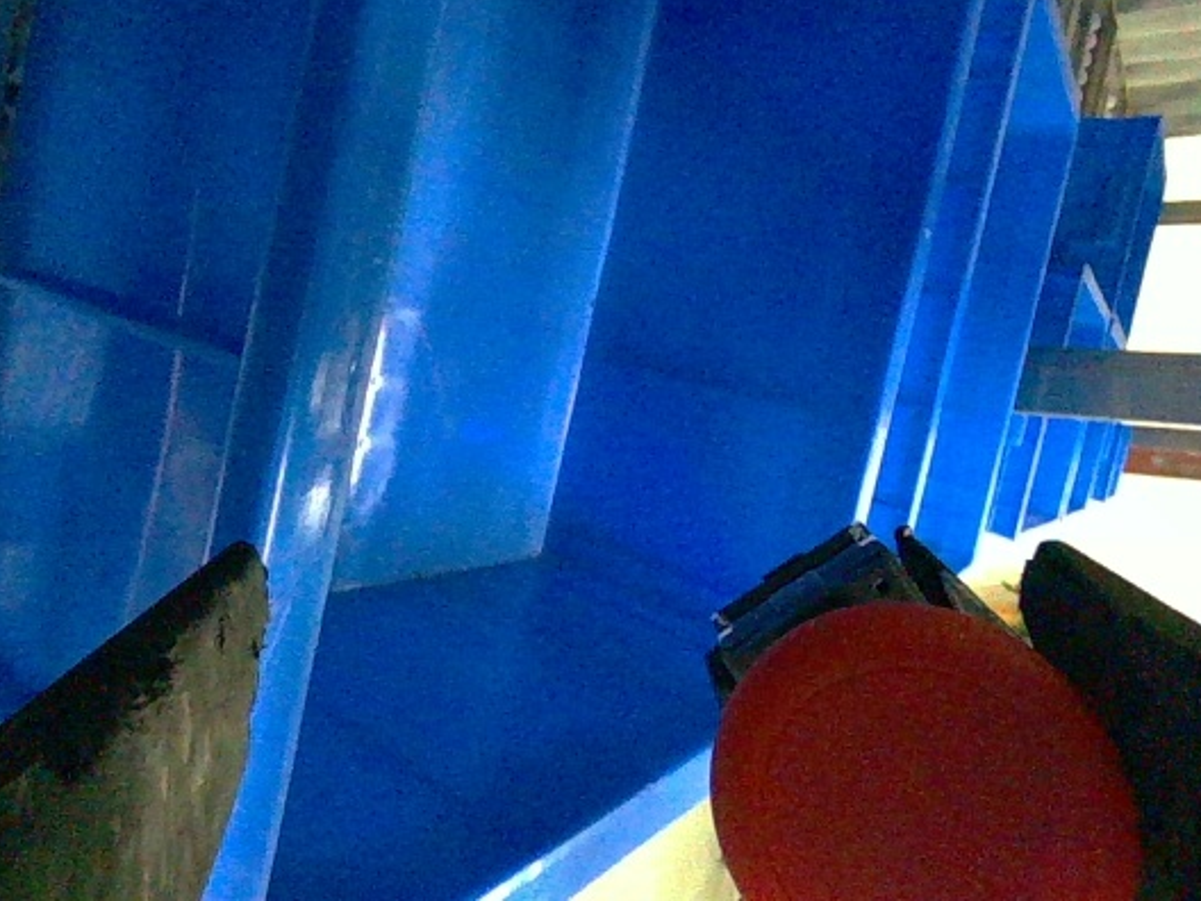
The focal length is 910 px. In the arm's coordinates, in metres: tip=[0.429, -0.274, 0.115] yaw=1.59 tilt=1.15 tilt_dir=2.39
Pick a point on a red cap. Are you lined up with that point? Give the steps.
Red cap: at (908, 754)
Going straight down, the gripper lands at: (301, 551)
Offset right in the picture ≈ -0.009 m, after correcting for the viewing angle (in raw pixels, the point is right of the landing spot)
Offset up in the picture ≈ -0.015 m
Picture right, in the arm's axes = (cos(yaw), sin(yaw)) = (cos(1.59), sin(1.59)) = (-0.019, 1.000)
Picture up, in the arm's axes = (-sin(yaw), cos(yaw)) = (-1.000, -0.019)
Move = offset right * picture right + offset up * picture up = -0.009 * (-0.019, 1.000) + (-0.015) * (-1.000, -0.019) = (0.015, -0.009) m
Goal = tip + move = (0.429, -0.274) + (0.015, -0.009) = (0.444, -0.283) m
Length of the move = sqrt(0.015^2 + (-0.009)^2) = 0.017 m
Lined up (within 0.02 m)? 0.017 < 0.02, so yes
